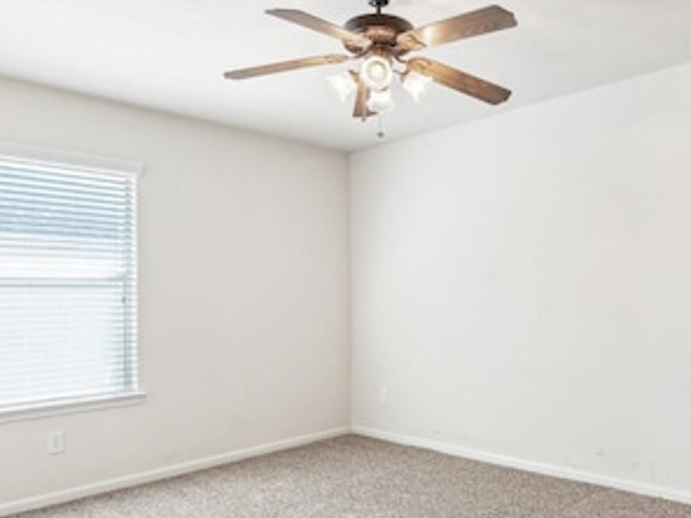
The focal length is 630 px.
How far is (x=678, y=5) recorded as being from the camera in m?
2.76

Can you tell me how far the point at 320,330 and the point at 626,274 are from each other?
2.62 m

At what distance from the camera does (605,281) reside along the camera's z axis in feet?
12.2

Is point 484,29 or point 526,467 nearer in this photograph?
point 484,29

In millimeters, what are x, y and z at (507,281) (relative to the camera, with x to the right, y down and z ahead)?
(1162, 161, 4333)

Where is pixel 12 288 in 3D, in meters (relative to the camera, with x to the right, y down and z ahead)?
(-1.84, 0.19, 3.97)

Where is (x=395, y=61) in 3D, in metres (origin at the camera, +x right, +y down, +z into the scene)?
(0.24, -0.81, 2.73)

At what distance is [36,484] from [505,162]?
3558 millimetres

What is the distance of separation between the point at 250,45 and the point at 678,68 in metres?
2.33

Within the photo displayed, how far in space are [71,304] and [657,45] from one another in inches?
145

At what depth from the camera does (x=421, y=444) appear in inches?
191

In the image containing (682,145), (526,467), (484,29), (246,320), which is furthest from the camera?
(246,320)

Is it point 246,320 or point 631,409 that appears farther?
point 246,320

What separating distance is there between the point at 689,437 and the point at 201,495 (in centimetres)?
291

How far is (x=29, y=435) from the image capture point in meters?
3.94

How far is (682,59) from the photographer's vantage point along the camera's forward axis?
3355 millimetres

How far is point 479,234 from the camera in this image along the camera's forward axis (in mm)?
4545

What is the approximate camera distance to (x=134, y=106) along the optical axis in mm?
4509

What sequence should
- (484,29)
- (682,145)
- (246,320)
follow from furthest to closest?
(246,320) → (682,145) → (484,29)

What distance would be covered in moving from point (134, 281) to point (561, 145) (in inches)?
115

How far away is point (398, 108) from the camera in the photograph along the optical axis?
4.39 metres

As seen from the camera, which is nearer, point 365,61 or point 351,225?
point 365,61

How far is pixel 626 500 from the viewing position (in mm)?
3319
